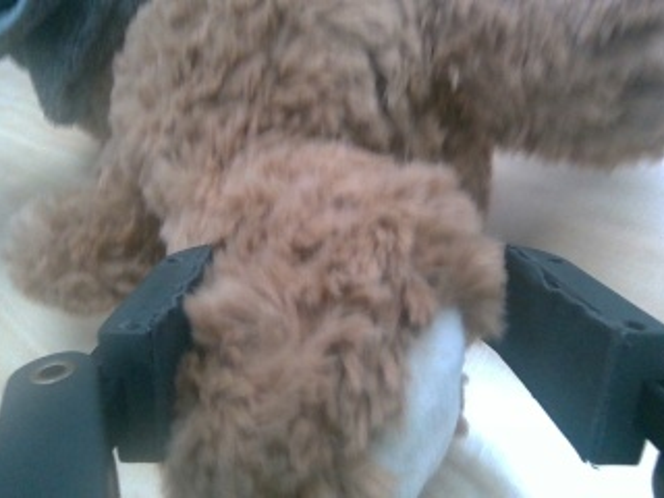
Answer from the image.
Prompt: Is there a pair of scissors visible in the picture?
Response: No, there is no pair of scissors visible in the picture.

Prompt: The furry limb near x=326, y=312 is how far from the camera? Report lengths in cm. Answer in JSON.
Response: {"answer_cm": 7.1}

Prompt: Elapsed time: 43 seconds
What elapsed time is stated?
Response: The stated elapsed time is 43 seconds.

Prompt: How far back from the lens is the spot at x=299, y=135? Report lengths in cm. Answer in JSON.
Response: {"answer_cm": 9.7}

Prompt: Farther one, the spot at x=646, y=200 or the spot at x=129, y=436? Answer in JSON.
Response: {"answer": "spot at x=646, y=200"}

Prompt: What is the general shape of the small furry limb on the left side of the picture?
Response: The limb has a short, rounded, stubby shape.

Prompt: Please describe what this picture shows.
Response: The picture shows a fluffy brown stuffed toy lying on a pale surface between the dark jaws of a gripper, with a dark grey-blue item at the upper left.

